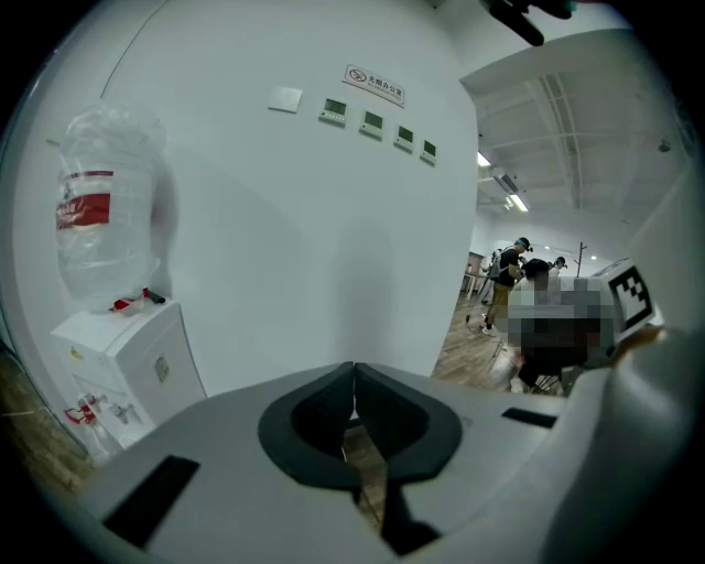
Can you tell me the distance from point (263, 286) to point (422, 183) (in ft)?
2.280

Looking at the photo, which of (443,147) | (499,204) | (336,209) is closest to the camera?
(336,209)

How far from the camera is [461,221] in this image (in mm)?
722

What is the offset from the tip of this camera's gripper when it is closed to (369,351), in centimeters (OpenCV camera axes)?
(6.7, 25.7, 59.4)

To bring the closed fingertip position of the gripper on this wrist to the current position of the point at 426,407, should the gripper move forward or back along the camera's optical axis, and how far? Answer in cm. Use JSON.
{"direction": "back", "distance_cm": 5.6}

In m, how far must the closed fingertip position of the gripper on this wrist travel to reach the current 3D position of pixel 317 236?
0.445

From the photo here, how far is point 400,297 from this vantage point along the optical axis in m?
0.687

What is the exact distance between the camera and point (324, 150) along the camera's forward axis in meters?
0.426

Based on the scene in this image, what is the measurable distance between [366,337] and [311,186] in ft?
1.937

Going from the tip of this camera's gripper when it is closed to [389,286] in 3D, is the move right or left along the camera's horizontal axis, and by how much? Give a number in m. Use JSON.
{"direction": "right", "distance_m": 0.137}

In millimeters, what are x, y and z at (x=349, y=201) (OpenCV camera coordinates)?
(-9, -259, 501)

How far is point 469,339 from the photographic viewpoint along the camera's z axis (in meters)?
2.124

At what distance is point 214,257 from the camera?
0.393m

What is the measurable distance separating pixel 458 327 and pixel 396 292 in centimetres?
255.5

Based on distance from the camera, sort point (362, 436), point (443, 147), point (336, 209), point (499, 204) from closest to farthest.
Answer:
1. point (336, 209)
2. point (443, 147)
3. point (362, 436)
4. point (499, 204)

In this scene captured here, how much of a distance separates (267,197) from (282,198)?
0.044 metres

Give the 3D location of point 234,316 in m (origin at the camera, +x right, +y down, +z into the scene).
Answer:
(-0.372, 0.109, 0.455)

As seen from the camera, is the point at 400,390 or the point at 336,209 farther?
the point at 336,209

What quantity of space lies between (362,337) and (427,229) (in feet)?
1.734

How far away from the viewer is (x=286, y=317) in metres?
0.523

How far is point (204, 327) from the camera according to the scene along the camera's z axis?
422 millimetres

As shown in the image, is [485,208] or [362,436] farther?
[485,208]

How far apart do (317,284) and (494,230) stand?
7195 mm

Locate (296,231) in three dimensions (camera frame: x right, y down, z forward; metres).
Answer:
(-0.164, -0.148, 0.467)

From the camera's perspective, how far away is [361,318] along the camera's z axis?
0.639 meters

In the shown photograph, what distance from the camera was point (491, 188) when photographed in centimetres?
323.6

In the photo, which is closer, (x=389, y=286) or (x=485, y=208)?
(x=389, y=286)
